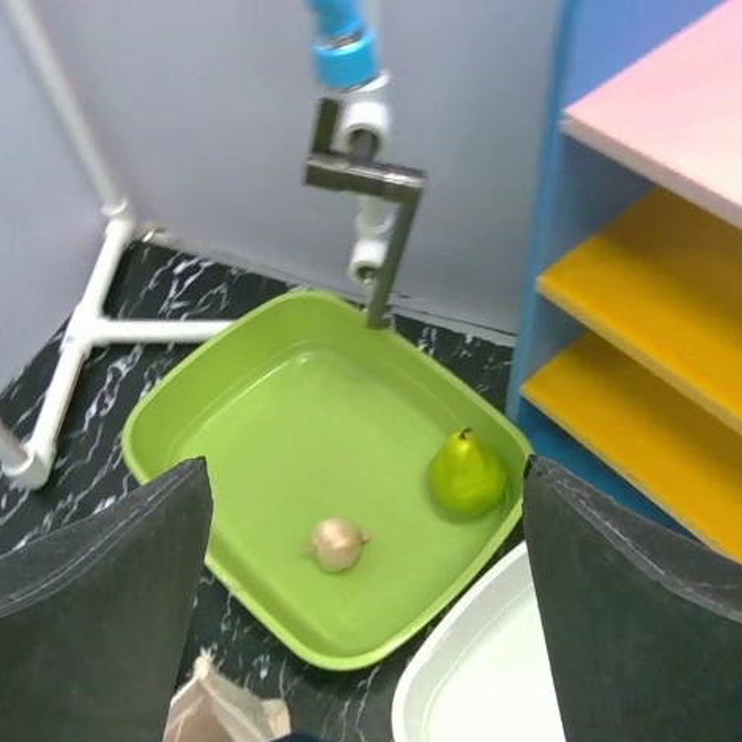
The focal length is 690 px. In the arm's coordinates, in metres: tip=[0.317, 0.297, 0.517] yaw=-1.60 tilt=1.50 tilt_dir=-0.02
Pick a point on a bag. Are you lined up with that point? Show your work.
Bag: pixel (226, 723)
Spot straight below the gripper: below the image
Error right in the image ≈ -0.100 m
Error up in the image ≈ -0.005 m (measured in the arm's xy plane; from this camera angle, the point appears above the landing spot)
Image right, in the arm's axes = (cos(yaw), sin(yaw)) = (cos(-1.60), sin(-1.60)) = (-0.029, -1.000)
Image up, in the arm's axes = (-sin(yaw), cos(yaw)) = (1.000, -0.029)
Move = error right × image right + error up × image up = -0.100 × (-0.029, -1.000) + (-0.005) × (1.000, -0.029) = (-0.002, 0.100) m
New position = tip + move = (0.317, 0.297) + (-0.002, 0.100) = (0.315, 0.397) m
Distance to move = √((-0.002)² + 0.100²) = 0.100 m
Lined up (within 0.02 m)? 0.100 ≥ 0.02, so no
